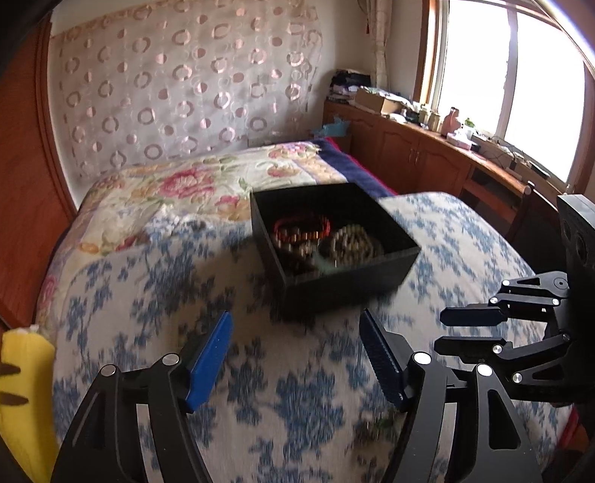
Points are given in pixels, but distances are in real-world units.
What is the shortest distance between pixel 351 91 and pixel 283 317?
2.155 m

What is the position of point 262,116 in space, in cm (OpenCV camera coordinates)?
(-30.5, -111.6, 182.5)

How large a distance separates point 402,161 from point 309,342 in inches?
62.34

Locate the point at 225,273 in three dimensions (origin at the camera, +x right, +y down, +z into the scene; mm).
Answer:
(-73, 32, 225)

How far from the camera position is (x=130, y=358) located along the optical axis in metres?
0.142

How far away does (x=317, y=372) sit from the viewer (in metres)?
0.156

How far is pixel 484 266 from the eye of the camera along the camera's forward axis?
0.842 feet

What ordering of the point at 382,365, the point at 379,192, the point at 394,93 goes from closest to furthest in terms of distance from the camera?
the point at 382,365 → the point at 379,192 → the point at 394,93

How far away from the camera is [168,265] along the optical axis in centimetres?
22.7

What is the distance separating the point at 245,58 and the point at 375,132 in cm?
121.9

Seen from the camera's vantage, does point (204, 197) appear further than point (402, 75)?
No

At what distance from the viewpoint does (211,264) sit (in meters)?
0.233

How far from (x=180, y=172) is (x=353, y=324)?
1161 millimetres

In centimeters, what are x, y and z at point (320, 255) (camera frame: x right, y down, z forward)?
(2.2, 1.4, 22.3)

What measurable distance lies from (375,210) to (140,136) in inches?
78.48

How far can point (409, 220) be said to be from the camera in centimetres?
32.2

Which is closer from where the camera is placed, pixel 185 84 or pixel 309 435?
pixel 309 435

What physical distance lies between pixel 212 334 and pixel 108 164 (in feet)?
7.080

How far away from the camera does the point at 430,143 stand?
117.4 cm

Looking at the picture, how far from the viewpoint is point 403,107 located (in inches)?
57.50

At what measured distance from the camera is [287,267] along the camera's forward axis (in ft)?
0.693

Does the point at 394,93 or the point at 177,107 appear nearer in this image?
the point at 177,107

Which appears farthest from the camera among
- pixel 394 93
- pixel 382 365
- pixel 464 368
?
pixel 394 93
